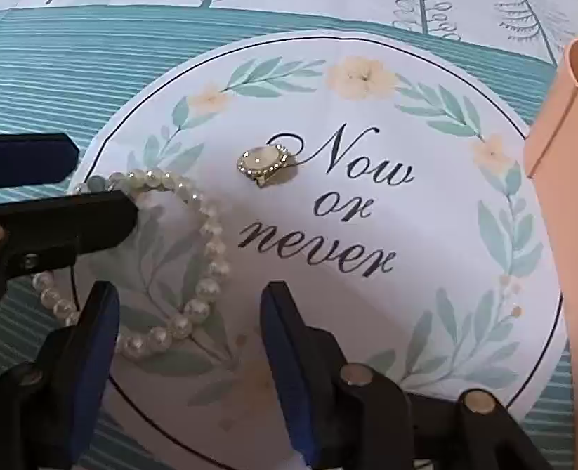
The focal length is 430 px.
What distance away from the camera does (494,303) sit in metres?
0.134

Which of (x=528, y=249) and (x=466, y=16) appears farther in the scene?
(x=466, y=16)

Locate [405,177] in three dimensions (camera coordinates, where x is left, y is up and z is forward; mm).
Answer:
(-45, 21, 159)

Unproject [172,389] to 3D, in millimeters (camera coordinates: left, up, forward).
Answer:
(33, -47, 121)

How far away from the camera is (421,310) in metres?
0.134

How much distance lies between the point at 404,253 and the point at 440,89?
8.8cm

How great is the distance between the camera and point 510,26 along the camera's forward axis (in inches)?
8.38

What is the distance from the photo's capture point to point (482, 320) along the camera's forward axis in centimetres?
13.1

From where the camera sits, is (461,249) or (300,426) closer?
(300,426)

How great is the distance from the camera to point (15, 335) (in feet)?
0.411

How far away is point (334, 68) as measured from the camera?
0.625 feet

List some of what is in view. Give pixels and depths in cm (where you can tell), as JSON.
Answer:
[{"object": "brooch", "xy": [263, 163], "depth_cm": 16.0}, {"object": "tray", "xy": [567, 245]}]

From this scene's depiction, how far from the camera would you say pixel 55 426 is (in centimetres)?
6.3

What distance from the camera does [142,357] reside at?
12.5cm

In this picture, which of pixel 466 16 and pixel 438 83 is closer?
pixel 438 83

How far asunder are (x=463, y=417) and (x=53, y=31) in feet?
0.929

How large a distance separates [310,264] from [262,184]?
1.43 inches
